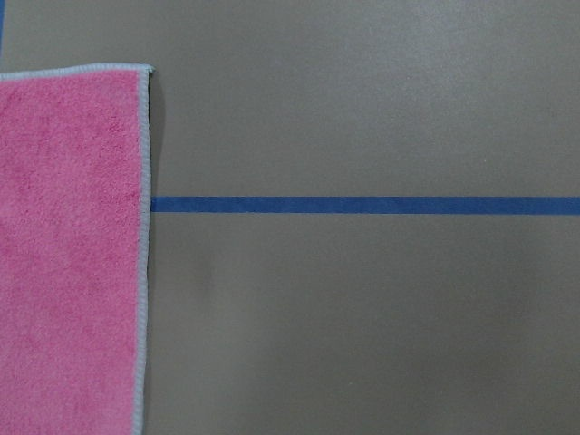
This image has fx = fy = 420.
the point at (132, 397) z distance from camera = 25.0 cm.
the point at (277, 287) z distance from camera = 24.9 cm.
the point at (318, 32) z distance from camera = 26.1 cm.
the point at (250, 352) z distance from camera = 24.7 cm.
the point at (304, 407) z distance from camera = 24.0 cm.
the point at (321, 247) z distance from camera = 24.8 cm.
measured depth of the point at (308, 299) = 24.6 cm.
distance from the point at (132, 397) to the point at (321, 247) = 14.4 cm.
